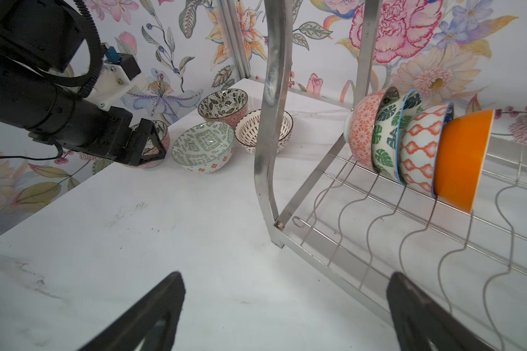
[request] Compared with the coral-patterned bowl seen at (x=363, y=130), is the plain orange bowl seen at (x=461, y=159) on the right or the left in the picture?
[reply] right
[request] In this image, would the brown-striped bowl seen at (x=249, y=130) be right or left of the orange-lattice bowl seen at (x=419, y=150)?
[reply] left
[request] To bring the brown-striped bowl seen at (x=249, y=130) to the green-leaf bowl seen at (x=385, y=139), is the motion to the right or to the left in the image?
[reply] right
